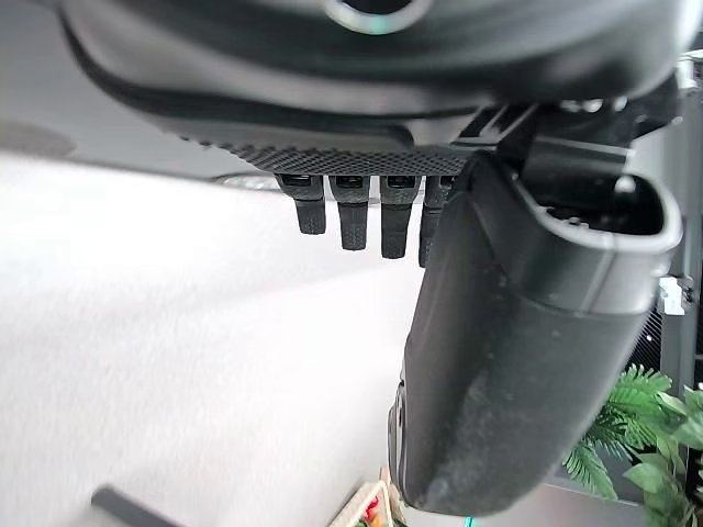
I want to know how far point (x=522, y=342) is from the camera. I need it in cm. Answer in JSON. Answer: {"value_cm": 5.6}
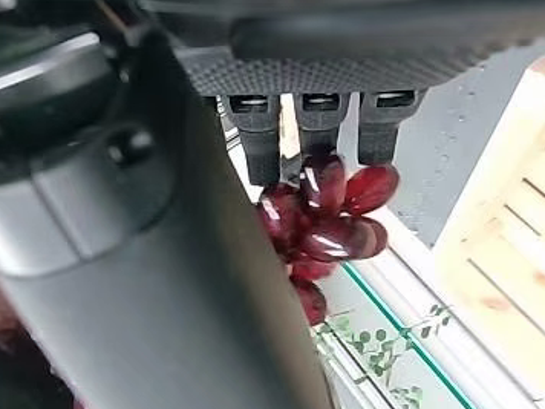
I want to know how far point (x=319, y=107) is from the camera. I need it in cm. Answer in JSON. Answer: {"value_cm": 13.6}
